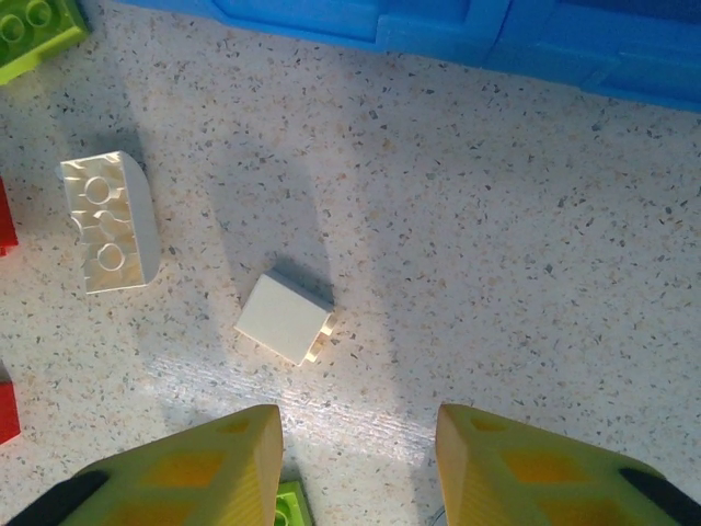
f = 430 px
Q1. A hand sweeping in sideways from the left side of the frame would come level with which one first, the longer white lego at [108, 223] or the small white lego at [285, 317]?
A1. The longer white lego

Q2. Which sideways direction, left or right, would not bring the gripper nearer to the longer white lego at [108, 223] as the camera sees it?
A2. Right

